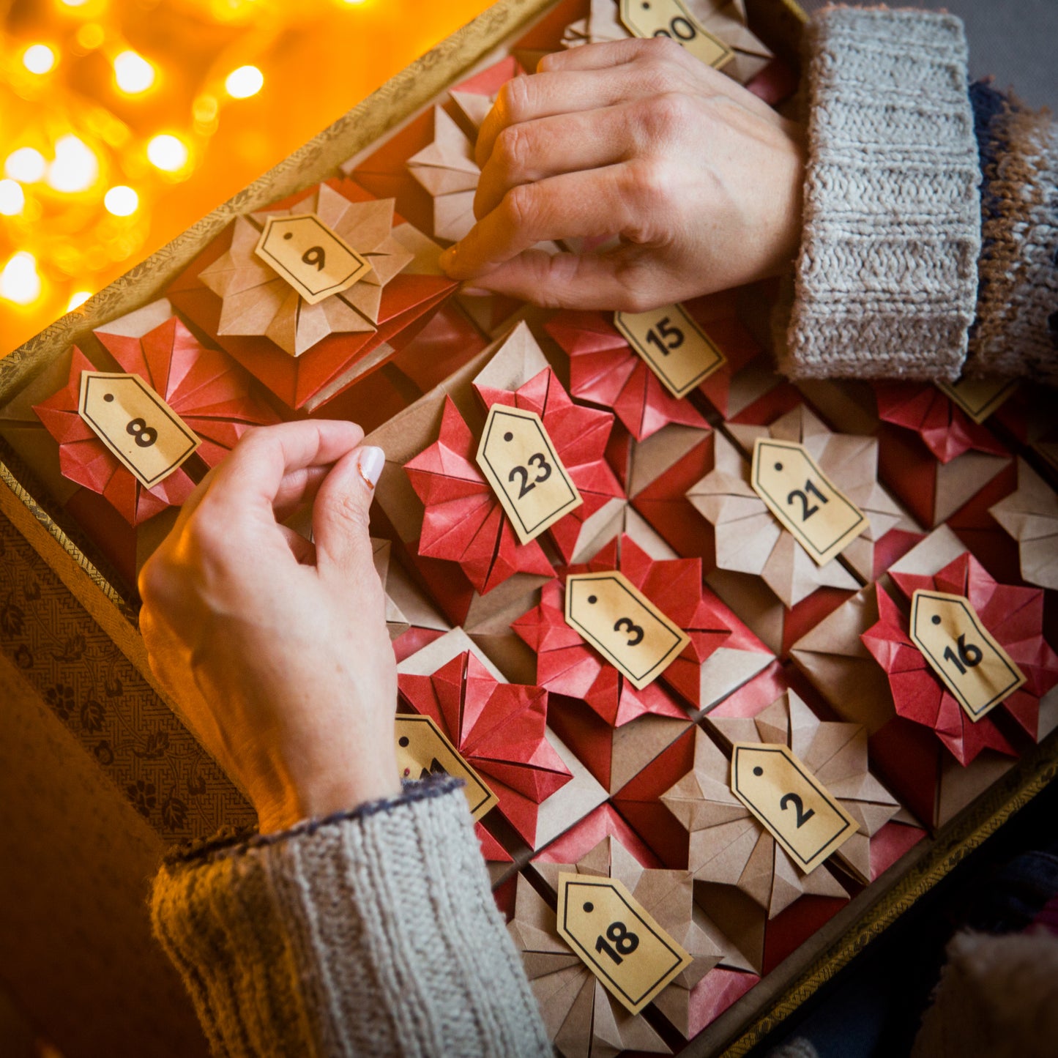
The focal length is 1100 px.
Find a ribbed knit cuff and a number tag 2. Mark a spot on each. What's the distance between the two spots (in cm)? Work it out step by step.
Ribbed knit cuff: at (884, 201), depth ≈ 38.0 cm
Number tag 2: at (525, 471), depth ≈ 36.1 cm
Difference in the image plane ≈ 15.5 cm
Depth difference = 38.0 − 36.1 = 1.9 cm
Total distance = √(difference in the image plane² + depth difference²) = √(15.5² + 1.9²) = 15.6 cm
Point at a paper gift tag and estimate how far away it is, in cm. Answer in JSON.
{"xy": [617, 939], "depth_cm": 34.7}
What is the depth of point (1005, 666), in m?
0.388
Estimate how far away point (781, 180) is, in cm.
38.3
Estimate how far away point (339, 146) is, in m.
0.395
